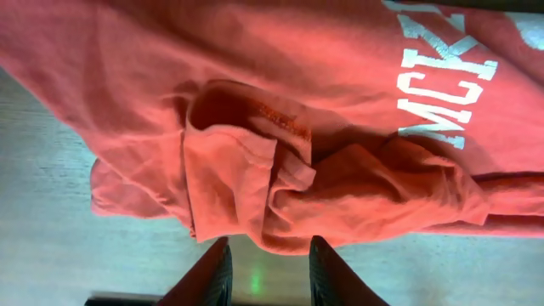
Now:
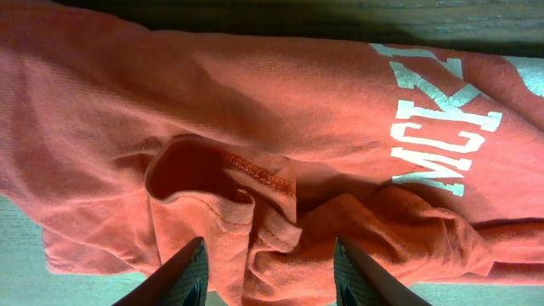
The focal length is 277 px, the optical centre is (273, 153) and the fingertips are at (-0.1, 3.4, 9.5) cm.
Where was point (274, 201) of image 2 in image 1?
[291, 145]
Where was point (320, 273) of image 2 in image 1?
[331, 210]
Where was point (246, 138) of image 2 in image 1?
[270, 86]
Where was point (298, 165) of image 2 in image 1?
[313, 115]
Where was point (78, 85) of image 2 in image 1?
[137, 30]
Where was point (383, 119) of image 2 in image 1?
[390, 68]
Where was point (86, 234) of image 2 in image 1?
[131, 171]
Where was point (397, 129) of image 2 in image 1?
[403, 80]
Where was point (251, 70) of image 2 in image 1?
[277, 20]
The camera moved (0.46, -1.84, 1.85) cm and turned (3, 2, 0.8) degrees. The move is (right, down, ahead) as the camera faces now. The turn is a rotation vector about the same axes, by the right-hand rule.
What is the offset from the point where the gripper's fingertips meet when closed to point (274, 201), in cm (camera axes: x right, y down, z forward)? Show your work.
In image 1: (291, 145)
Lens distortion: small
Without the rotation = (291, 145) rotated by (-3, -2, -0.8) degrees = (281, 159)
Disparity in y = 159 − 201 = -42 px
Pixels from centre = 159 − 153 = 6 px
Depth = (focal length × move down − pixels from centre × move ahead) / disparity = (277 × (-1.84) − 6 × 1.85) / (-42) = (-509.68 − 11.1) / (-42) = -520.78 / (-42) = 12.4 cm
Right of the camera = (x − centre x) × depth / focal length = (274 − 273) × 12.4 / 277 = 0.0 cm
Down from the camera = (y − centre y) × depth / focal length = (201 − 153) × 12.4 / 277 = 2.1 cm
Offset = (right, down, depth) − fingertips = (0.0, 2.1, 12.4) − (-0.1, 3.4, 9.5) = (0.1, -1.3, 2.9) cm
Would closing now pinch that exact spot? no
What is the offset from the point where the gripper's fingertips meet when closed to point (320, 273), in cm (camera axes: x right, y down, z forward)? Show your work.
In image 1: (331, 210)
Lens distortion: small
Without the rotation = (331, 210) rotated by (-3, -2, -0.8) degrees = (323, 224)
Disparity in y = 224 − 273 = -49 px
Pixels from centre = 224 − 153 = 71 px
Depth = (focal length × move down − pixels from centre × move ahead) / disparity = (277 × (-1.84) − 71 × 1.85) / (-49) = (-509.68 − 131.35) / (-49) = -641.03 / (-49) = 13.1 cm
Right of the camera = (x − centre x) × depth / focal length = (320 − 273) × 13.1 / 277 = 2.2 cm
Down from the camera = (y − centre y) × depth / focal length = (273 − 153) × 13.1 / 277 = 5.7 cm
Offset = (right, down, depth) − fingertips = (2.2, 5.7, 13.1) − (-0.1, 3.4, 9.5) = (2.3, 2.3, 3.6) cm
Would closing now pinch that exact spot? no
